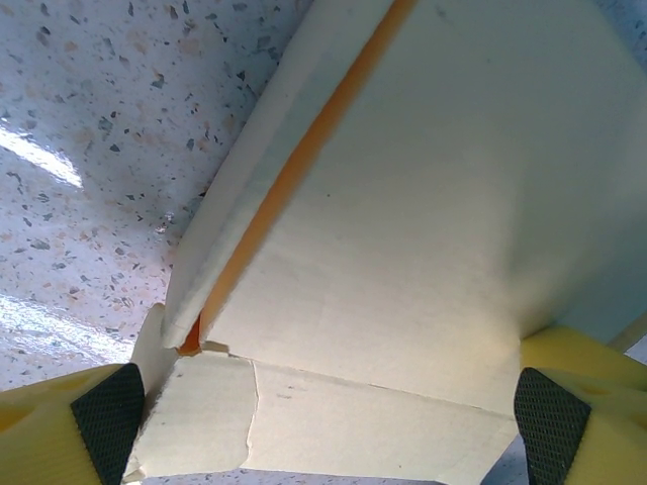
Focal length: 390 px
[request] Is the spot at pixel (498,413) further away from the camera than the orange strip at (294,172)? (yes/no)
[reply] Yes.
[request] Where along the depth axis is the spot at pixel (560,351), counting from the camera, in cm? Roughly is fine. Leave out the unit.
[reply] 11
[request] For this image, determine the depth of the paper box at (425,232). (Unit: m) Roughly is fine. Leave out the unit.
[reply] 0.10
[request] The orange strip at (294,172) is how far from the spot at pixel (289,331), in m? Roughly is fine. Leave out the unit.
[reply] 0.04
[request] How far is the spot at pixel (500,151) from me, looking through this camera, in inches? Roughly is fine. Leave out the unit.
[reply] 4
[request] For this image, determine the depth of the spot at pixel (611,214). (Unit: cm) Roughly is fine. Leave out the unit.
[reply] 11
